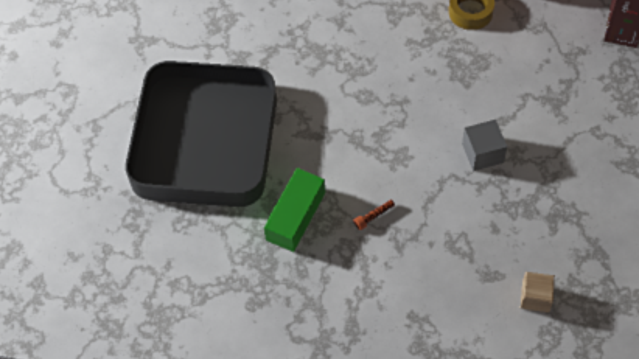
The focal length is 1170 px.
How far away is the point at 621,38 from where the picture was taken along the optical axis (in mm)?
1202

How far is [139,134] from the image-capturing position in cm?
116.7

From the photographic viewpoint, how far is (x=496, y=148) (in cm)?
112.2

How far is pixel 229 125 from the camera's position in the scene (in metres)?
1.178

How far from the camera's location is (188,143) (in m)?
1.169

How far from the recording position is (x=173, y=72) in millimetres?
1200

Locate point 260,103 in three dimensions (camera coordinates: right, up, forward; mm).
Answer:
(-60, 78, 1189)

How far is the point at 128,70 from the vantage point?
121.6 centimetres

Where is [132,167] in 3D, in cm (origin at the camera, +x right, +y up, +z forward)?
(-18.3, 1.2, 115.2)

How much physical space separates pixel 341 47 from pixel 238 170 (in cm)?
17.9

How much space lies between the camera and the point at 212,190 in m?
1.113

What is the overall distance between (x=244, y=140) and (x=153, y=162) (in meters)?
0.093
